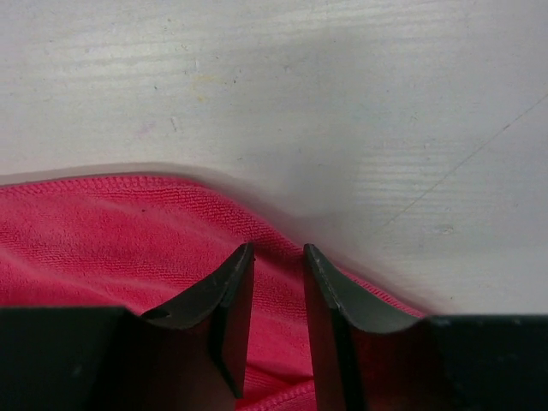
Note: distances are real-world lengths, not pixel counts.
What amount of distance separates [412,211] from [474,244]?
3.5 centimetres

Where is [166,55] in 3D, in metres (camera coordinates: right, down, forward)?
(-0.048, -0.065, 0.140)

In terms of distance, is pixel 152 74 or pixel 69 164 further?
pixel 69 164

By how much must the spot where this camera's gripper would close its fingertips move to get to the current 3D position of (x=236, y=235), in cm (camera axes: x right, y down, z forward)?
(-2.0, -0.6, 1.3)

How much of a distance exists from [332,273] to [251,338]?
0.107 m

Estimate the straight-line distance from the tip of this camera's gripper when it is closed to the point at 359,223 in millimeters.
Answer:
42

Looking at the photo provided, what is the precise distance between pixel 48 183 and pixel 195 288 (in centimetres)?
12.4

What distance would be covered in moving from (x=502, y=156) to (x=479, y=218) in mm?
29

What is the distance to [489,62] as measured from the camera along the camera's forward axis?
127 millimetres

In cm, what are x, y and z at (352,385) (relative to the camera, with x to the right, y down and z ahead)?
(1.3, 3.1, 6.0)

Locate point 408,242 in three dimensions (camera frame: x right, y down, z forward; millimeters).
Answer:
(61, 15, 161)

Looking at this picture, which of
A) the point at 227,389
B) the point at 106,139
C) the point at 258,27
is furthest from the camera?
the point at 106,139

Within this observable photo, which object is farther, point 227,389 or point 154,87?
point 154,87

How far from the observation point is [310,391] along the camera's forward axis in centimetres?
19.6

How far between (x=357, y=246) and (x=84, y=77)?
5.79 inches

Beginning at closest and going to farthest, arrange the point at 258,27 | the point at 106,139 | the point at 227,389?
1. the point at 227,389
2. the point at 258,27
3. the point at 106,139

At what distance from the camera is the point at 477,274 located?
16.4 cm

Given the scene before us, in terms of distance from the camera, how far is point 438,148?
0.142m

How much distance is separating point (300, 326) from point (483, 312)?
0.095 metres

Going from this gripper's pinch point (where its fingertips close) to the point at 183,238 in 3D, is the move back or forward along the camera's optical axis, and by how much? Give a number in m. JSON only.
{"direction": "forward", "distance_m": 0.021}

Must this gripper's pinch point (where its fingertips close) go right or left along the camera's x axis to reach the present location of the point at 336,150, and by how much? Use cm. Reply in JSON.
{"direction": "right", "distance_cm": 2.6}

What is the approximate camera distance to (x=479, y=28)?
0.404ft

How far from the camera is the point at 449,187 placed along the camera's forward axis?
0.486 feet

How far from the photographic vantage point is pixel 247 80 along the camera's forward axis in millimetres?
140

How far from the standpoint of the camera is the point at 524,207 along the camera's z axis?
14.8cm

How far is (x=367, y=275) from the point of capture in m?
0.171
